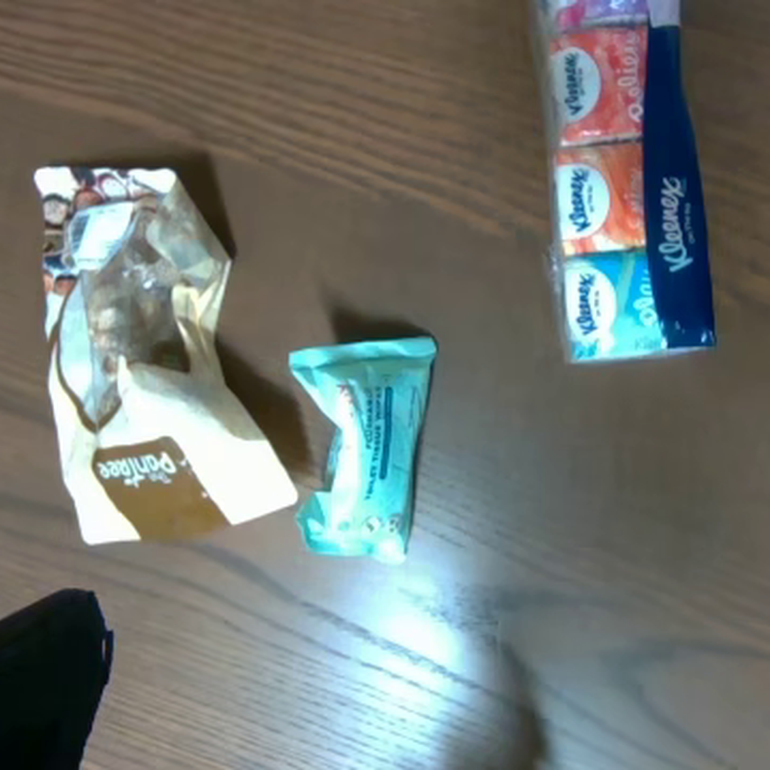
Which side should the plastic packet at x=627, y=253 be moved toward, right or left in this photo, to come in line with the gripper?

left

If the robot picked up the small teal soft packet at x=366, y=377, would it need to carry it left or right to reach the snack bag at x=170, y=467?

left

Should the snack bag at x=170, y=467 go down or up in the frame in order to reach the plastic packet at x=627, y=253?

up

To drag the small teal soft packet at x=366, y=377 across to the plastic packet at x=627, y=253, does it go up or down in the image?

up

